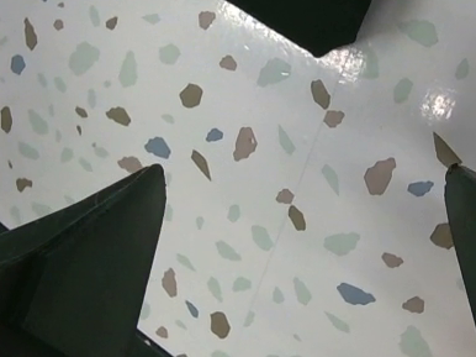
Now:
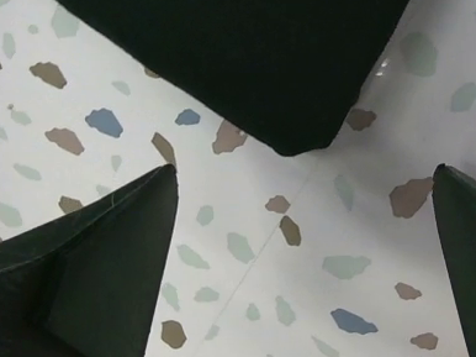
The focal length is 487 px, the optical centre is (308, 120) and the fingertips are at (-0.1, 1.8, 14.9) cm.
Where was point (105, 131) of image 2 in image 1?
[158, 154]
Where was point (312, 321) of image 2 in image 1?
[324, 298]
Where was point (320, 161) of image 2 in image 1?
[310, 155]
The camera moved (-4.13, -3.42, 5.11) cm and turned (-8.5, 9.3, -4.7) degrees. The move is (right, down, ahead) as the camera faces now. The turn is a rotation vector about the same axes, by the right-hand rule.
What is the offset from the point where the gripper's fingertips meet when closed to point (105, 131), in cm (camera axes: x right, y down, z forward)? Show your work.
In image 1: (158, 154)
Lens distortion: small
Without the rotation = (158, 154) rotated by (8.5, -9.3, 4.7) degrees = (66, 65)
Shift in y = 65 - 131 = -66 px
Pixels from centre = 65 - 120 = -55 px
Depth = (focal length * move down - pixels from centre * move ahead) / shift = (487 * (-3.42) - (-55) * 5.11) / (-66) = (-1665.54 - (-281.05)) / (-66) = -1384.49 / (-66) = 21.0 cm
Right of the camera = (x - centre x) * depth / focal length = (105 - 308) * 21.0 / 487 = -8.8 cm
Down from the camera = (y - centre y) * depth / focal length = (131 - 120) * 21.0 / 487 = 0.5 cm
From the fingertips = (right, down, depth) - fingertips = (-8.8, 0.5, 21.0) - (-0.1, 1.8, 14.9) = (-8.7, -1.3, 6.1) cm
Between the fingers? no
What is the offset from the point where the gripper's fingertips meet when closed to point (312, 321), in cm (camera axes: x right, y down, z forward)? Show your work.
In image 1: (324, 298)
Lens distortion: small
Without the rotation = (324, 298) rotated by (8.5, -9.3, 4.7) degrees = (234, 219)
Shift in y = 219 - 321 = -102 px
Pixels from centre = 219 - 120 = 99 px
Depth = (focal length * move down - pixels from centre * move ahead) / shift = (487 * (-3.42) - 99 * 5.11) / (-102) = (-1665.54 - 505.89) / (-102) = -2171.43 / (-102) = 21.3 cm
Right of the camera = (x - centre x) * depth / focal length = (312 - 308) * 21.3 / 487 = 0.2 cm
Down from the camera = (y - centre y) * depth / focal length = (321 - 120) * 21.3 / 487 = 8.8 cm
From the fingertips = (right, down, depth) - fingertips = (0.2, 8.8, 21.3) - (-0.1, 1.8, 14.9) = (0.3, 7.0, 6.4) cm
Between the fingers? no
